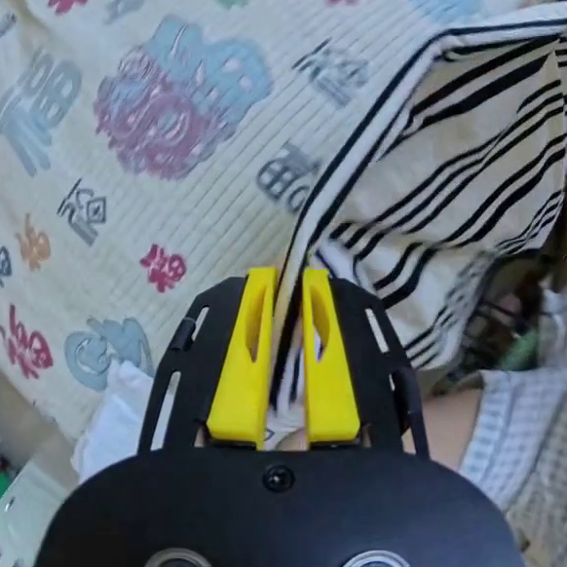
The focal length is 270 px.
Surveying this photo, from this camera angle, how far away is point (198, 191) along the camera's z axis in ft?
0.840

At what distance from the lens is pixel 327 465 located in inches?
2.00

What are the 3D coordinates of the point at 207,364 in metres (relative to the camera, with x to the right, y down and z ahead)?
(-0.022, 0.025, 0.079)

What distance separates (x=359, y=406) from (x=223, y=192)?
239 millimetres

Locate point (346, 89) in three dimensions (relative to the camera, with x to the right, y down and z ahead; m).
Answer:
(0.065, -0.198, 0.233)

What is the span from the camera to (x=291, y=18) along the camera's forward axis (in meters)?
0.207

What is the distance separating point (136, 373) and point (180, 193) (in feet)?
0.714

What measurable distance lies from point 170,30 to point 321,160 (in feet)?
0.749

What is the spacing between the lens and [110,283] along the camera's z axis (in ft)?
0.914

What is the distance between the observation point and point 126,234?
26.4cm

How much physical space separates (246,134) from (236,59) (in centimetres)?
8.6

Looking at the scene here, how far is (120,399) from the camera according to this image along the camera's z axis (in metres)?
0.292

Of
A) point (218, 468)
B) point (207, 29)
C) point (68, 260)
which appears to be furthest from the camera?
point (68, 260)

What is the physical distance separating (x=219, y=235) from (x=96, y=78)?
0.243m

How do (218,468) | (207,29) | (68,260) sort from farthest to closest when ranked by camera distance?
(68,260)
(207,29)
(218,468)

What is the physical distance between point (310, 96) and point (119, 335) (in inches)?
13.59

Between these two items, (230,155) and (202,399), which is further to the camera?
(230,155)

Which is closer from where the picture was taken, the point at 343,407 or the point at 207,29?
the point at 343,407

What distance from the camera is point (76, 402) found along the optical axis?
327 millimetres

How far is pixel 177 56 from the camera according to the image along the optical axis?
0.702ft

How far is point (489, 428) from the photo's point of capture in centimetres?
27.4

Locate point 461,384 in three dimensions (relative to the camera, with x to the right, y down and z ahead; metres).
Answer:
(0.283, 0.166, 0.371)
